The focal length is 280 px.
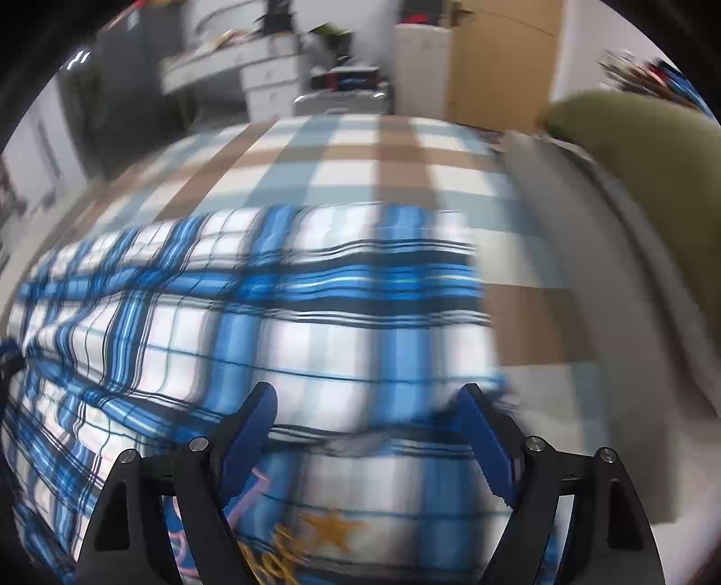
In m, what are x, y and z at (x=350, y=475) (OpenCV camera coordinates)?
(-0.007, 0.070, 0.101)

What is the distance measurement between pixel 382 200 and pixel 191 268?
0.528 feet

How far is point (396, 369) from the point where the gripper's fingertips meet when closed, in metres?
0.020

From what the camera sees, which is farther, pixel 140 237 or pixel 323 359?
pixel 140 237

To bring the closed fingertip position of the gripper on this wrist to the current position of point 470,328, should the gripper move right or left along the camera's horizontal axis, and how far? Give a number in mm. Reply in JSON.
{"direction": "right", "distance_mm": 47}

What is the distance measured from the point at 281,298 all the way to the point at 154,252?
12.5 cm

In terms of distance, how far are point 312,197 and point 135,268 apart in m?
0.162

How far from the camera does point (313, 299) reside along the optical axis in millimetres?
135

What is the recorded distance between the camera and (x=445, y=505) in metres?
0.093

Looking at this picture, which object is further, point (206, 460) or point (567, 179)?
point (567, 179)

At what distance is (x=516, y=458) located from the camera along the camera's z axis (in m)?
0.063

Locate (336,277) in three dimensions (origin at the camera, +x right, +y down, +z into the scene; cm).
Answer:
(-1.6, -1.7, 14.2)

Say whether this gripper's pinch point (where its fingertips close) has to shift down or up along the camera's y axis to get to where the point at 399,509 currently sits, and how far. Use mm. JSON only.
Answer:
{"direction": "down", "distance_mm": 47}

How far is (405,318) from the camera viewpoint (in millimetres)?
129

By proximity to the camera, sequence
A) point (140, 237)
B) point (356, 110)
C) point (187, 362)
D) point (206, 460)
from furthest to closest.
1. point (356, 110)
2. point (140, 237)
3. point (187, 362)
4. point (206, 460)

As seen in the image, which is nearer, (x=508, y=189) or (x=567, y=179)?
(x=567, y=179)

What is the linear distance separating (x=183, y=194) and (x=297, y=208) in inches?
7.71

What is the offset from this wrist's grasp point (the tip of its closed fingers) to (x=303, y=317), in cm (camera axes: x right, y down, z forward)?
(-3.1, -3.3, 0.1)

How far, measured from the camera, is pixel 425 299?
134mm

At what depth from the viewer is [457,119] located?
60.91 inches

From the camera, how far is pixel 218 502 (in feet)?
0.160

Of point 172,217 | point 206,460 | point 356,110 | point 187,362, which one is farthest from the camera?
point 356,110

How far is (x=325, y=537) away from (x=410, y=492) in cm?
4.1

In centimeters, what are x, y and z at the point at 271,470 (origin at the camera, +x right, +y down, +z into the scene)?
(-4.2, 7.0, 10.1)

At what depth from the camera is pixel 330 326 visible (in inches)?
4.99

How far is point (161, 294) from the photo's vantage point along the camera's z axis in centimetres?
13.8

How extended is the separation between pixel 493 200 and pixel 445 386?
0.207 m
